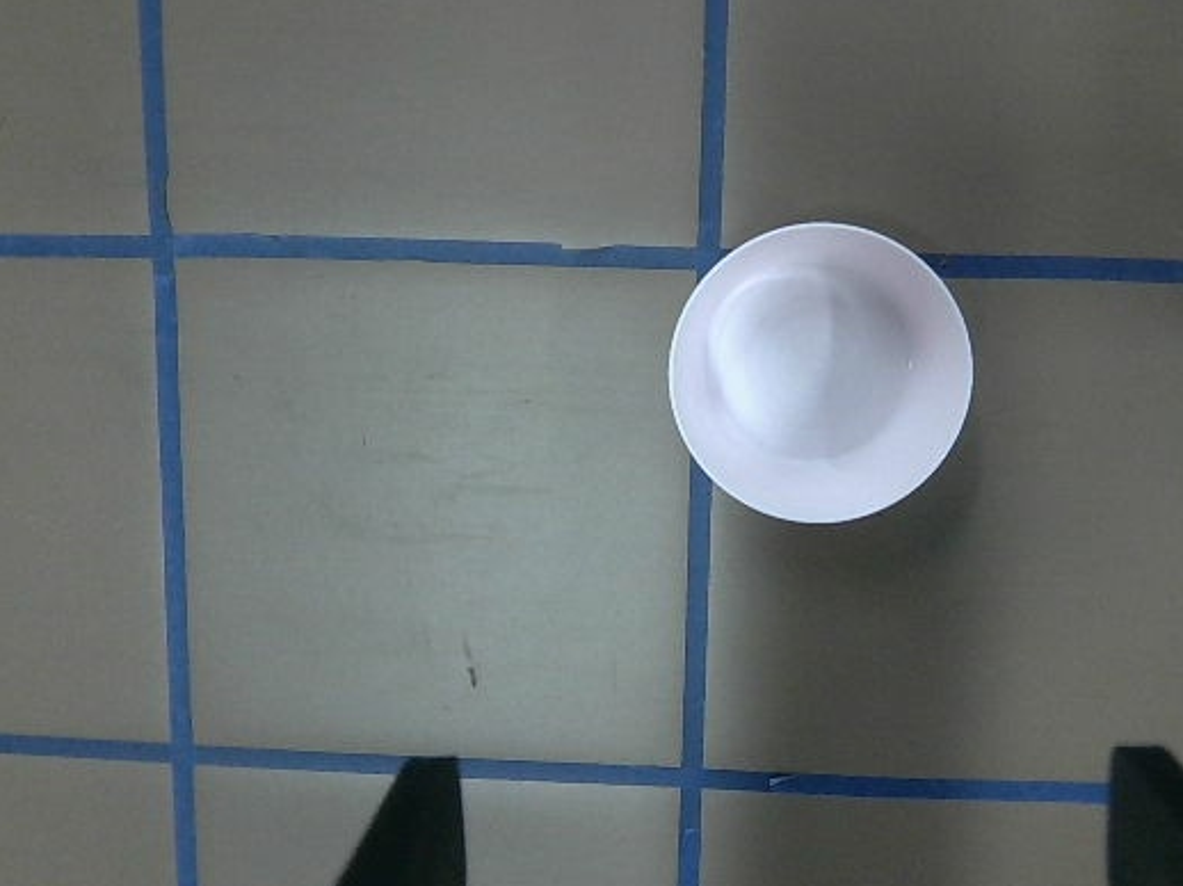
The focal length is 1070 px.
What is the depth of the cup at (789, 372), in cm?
42.3
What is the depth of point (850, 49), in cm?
44.2
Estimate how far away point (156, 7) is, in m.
0.450
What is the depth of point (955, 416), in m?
0.420
